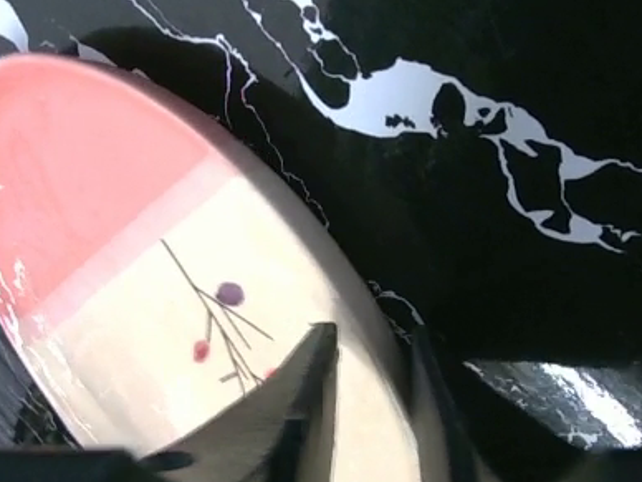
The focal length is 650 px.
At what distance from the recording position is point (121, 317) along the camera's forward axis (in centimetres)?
22.1

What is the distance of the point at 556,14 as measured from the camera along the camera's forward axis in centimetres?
9.8

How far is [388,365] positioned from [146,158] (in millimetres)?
82

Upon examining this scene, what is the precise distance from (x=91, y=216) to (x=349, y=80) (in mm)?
107

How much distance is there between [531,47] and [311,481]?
0.247 ft

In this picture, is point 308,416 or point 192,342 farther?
point 192,342

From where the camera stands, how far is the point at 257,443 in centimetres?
8.0

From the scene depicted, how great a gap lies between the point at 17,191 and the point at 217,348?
0.088 metres

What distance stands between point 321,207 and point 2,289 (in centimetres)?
16.8

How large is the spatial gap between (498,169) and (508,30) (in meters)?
0.025

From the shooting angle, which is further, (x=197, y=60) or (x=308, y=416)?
(x=197, y=60)

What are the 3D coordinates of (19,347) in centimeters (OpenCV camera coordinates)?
(-12.4, 4.4, 27.7)

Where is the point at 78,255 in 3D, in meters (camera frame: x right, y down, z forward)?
(-0.078, 0.005, 0.219)

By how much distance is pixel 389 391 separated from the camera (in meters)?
0.148

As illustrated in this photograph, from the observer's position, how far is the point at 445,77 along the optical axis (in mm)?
116

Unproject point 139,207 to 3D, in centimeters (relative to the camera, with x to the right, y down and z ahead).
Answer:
(-5.0, -0.9, 18.5)

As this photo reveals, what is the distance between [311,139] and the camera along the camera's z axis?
0.472ft

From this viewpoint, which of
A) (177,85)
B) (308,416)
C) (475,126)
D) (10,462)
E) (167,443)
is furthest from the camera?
(167,443)

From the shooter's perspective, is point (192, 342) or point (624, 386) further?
point (192, 342)

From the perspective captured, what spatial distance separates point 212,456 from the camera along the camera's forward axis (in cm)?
7.4

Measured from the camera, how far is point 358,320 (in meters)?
0.145

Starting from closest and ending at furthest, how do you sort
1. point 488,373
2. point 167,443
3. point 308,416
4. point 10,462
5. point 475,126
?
point 10,462 → point 308,416 → point 475,126 → point 488,373 → point 167,443

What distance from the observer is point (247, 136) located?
0.156 m
